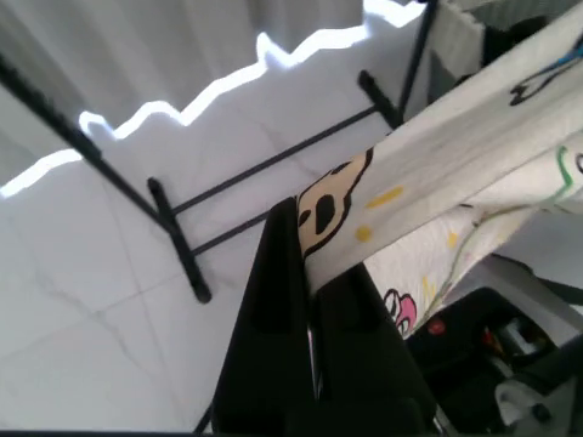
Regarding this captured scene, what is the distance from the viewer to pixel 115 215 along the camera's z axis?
1.063 metres

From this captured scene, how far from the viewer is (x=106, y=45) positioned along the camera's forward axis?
88.3 cm

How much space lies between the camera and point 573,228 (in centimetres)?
109.8

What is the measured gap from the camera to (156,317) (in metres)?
0.980

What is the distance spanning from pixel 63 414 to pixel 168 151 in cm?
73.3

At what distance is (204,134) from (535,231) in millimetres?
952

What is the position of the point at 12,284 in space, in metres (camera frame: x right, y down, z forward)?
(-0.748, 0.178, 0.993)

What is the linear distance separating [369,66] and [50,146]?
0.958 meters

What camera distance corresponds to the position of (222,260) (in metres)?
1.040

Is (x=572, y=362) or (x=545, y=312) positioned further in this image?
(x=545, y=312)

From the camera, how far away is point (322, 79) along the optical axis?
1198mm

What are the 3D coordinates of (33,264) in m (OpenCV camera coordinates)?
(-0.702, 0.124, 1.012)

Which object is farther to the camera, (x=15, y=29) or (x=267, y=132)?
(x=267, y=132)

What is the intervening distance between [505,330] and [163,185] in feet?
2.918

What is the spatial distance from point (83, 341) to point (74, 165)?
1.655 feet

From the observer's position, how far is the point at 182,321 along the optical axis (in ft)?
3.219

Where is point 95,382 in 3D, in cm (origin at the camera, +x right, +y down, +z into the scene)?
(-48.4, 40.7, 92.6)

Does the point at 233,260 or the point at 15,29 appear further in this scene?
the point at 233,260

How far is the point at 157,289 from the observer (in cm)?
100.2

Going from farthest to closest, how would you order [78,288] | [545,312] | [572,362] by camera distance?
1. [78,288]
2. [545,312]
3. [572,362]

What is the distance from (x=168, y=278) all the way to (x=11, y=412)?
0.490 meters

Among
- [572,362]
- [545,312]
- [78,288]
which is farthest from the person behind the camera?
[78,288]

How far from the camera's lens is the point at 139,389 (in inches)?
36.60
